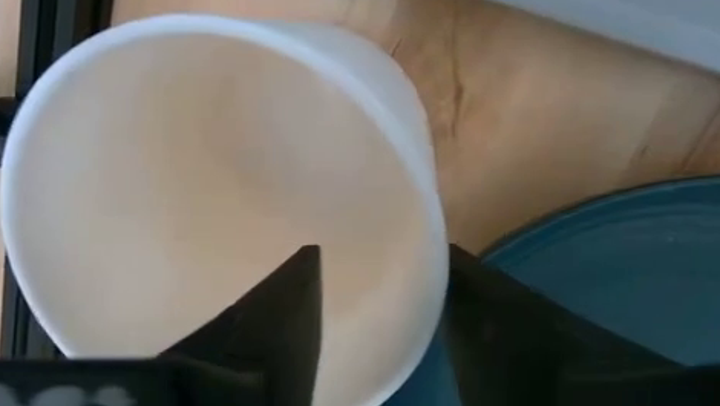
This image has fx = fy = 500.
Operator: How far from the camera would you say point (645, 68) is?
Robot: 15.1cm
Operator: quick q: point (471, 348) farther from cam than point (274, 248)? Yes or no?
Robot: No
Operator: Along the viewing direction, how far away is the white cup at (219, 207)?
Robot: 14.9cm
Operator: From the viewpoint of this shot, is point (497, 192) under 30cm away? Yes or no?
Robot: Yes
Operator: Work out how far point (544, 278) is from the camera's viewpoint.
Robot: 16.1cm
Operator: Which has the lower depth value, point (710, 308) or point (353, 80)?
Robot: Point (353, 80)
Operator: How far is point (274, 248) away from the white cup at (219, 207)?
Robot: 2.1cm
